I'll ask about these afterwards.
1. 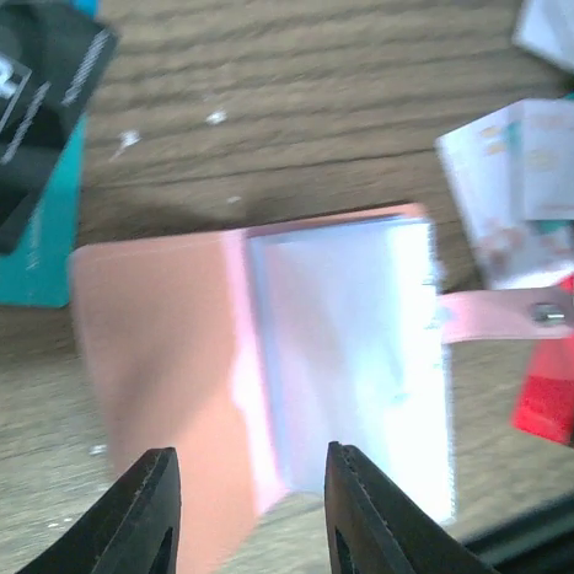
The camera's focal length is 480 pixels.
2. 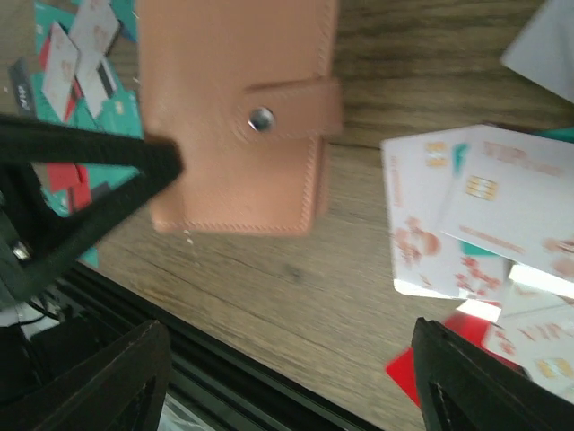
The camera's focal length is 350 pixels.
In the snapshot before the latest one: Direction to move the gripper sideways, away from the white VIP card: left.
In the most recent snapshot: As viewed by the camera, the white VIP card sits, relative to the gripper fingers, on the left.
